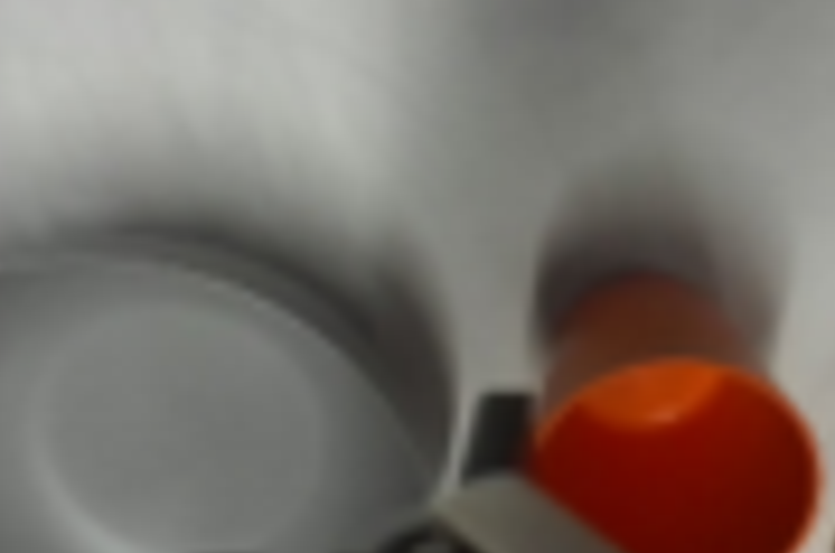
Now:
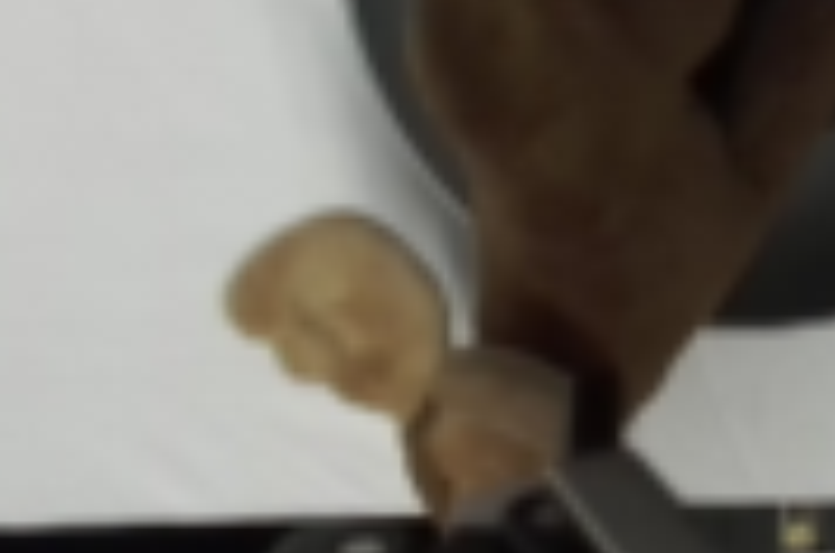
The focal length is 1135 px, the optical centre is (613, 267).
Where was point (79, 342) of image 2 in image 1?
out of view
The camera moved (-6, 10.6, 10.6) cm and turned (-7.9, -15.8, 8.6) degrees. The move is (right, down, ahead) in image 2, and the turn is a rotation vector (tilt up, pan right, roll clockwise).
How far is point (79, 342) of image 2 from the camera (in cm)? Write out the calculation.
Same point in image 1: out of view, so can't triangulate
Estimated depth ≈ 39.1 cm
